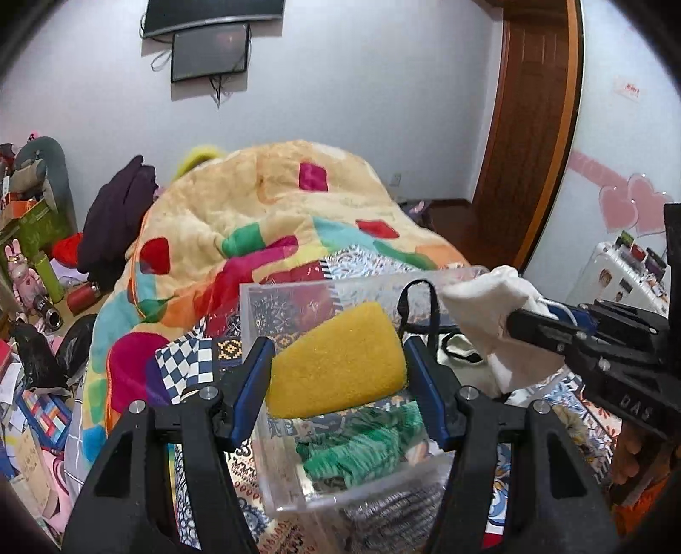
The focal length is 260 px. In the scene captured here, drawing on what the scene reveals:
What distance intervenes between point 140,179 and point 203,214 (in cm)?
31.2

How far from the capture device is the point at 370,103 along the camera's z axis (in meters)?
1.386

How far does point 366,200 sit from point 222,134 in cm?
101.6

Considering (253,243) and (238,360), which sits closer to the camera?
(238,360)

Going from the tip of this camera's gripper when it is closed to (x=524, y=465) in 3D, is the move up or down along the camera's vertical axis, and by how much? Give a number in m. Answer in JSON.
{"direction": "down", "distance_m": 0.020}

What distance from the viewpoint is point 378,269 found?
0.348 meters

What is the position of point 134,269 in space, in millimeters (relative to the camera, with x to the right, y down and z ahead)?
(-460, -12, 447)

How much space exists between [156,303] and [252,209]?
32.1 centimetres

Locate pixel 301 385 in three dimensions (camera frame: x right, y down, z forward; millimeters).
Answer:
(-17, 45, 101)

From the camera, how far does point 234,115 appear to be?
3.736 ft

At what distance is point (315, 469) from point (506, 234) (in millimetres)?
2305

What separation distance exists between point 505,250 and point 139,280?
2.118 metres

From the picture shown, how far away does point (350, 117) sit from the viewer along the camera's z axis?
1.407 m

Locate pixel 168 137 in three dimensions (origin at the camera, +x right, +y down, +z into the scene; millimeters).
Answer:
(-933, -745, 1039)

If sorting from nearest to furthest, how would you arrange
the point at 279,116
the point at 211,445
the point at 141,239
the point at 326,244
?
1. the point at 211,445
2. the point at 326,244
3. the point at 141,239
4. the point at 279,116

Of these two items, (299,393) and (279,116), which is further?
(279,116)

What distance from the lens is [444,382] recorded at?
3.19 inches

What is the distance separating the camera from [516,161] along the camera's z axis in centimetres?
159.2

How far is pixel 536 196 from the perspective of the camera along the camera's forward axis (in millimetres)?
1513

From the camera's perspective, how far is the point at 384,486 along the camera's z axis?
0.287ft

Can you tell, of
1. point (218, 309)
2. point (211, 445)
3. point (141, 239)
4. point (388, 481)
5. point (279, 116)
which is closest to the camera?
point (211, 445)

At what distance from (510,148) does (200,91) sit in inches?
86.64

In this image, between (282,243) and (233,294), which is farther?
(282,243)

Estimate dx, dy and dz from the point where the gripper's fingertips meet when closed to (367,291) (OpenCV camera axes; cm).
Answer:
(2.5, -2.0, 11.2)

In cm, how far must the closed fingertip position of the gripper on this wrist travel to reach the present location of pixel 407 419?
6.7

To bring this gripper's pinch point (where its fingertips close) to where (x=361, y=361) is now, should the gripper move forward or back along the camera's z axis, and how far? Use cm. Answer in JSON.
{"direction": "back", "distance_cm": 3.3}

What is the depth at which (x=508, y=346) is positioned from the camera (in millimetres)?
136
